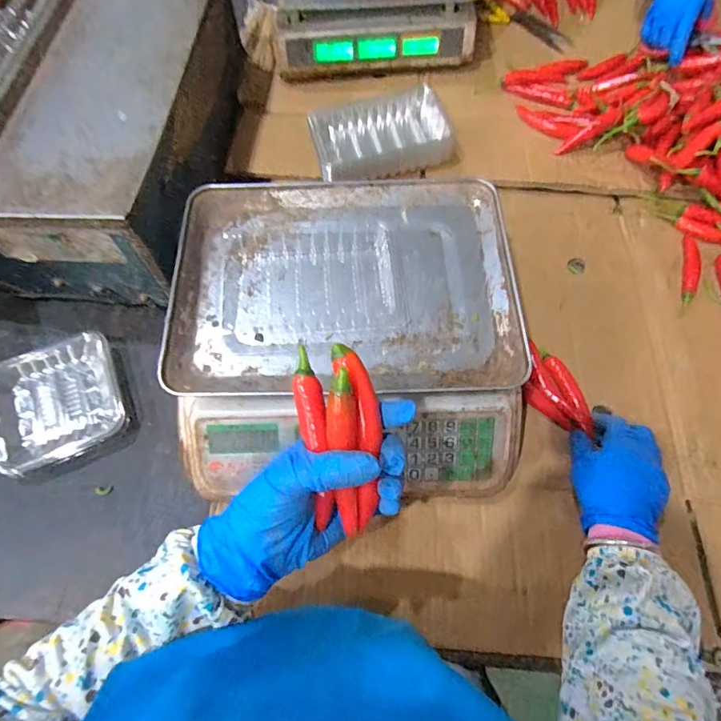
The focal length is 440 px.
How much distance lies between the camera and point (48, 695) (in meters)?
0.266

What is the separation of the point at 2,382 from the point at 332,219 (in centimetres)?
41.7

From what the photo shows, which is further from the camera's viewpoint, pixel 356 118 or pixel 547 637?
pixel 356 118

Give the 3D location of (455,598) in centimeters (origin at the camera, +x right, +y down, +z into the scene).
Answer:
(9.0, 22.6, 43.2)

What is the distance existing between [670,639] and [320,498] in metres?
0.274

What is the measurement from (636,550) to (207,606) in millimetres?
335

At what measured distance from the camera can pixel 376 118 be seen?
2.081ft

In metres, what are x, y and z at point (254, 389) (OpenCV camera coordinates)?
(-0.095, 0.025, 0.392)

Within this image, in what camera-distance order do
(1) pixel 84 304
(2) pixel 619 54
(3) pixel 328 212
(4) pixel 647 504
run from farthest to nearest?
(2) pixel 619 54
(1) pixel 84 304
(3) pixel 328 212
(4) pixel 647 504

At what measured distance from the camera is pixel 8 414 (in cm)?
48.3

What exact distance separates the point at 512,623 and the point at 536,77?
75.5 centimetres

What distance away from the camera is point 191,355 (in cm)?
41.0

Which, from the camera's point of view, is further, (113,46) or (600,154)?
(600,154)

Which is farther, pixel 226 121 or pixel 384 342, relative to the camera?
pixel 226 121

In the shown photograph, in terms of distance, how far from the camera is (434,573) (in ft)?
1.449

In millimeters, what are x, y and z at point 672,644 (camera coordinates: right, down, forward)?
(223, 203, 332)

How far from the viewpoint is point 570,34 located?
30.05 inches

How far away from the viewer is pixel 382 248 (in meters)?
0.453

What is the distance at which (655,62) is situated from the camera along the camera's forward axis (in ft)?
2.352

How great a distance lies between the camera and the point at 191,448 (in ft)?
1.416

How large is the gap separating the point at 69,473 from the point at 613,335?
2.096ft

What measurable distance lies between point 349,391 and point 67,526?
1.240ft

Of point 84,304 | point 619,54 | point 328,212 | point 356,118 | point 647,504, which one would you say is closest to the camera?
point 647,504
